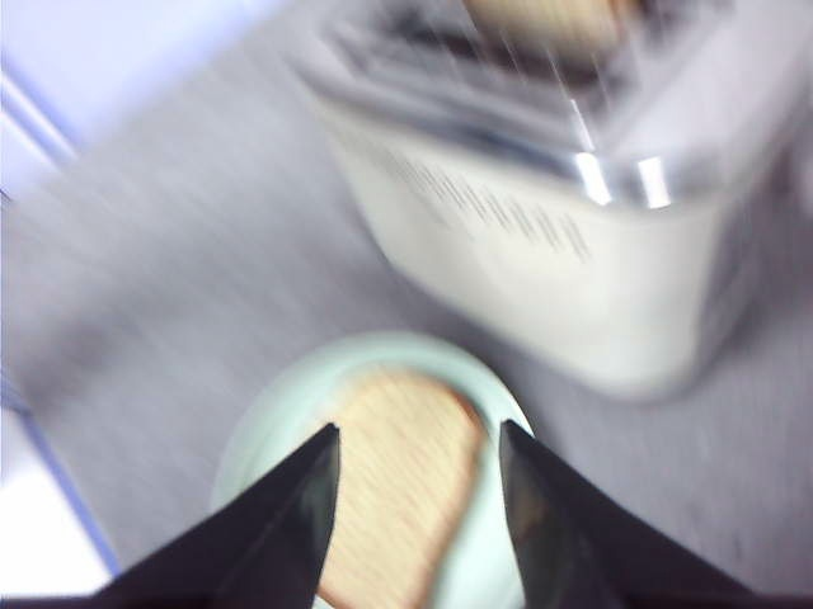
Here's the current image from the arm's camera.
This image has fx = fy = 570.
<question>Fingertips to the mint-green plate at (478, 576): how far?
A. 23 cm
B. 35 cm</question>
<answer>A.</answer>
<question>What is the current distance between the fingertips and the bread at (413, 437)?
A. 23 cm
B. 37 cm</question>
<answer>A.</answer>
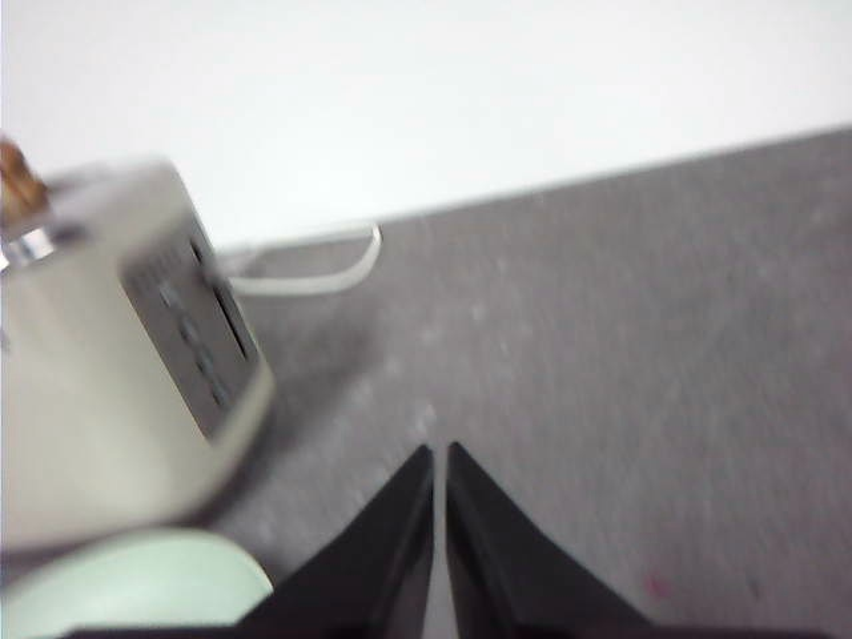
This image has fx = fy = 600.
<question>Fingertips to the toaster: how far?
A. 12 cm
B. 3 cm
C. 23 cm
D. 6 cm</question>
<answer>C.</answer>
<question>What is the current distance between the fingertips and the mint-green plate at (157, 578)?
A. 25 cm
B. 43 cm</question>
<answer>A.</answer>
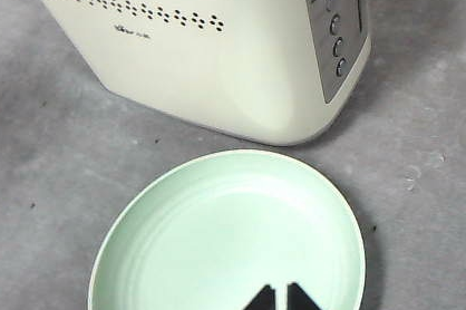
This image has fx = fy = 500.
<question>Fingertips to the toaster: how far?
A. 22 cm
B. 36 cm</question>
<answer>A.</answer>
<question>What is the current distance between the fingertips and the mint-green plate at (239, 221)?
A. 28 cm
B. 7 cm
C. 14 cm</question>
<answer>A.</answer>
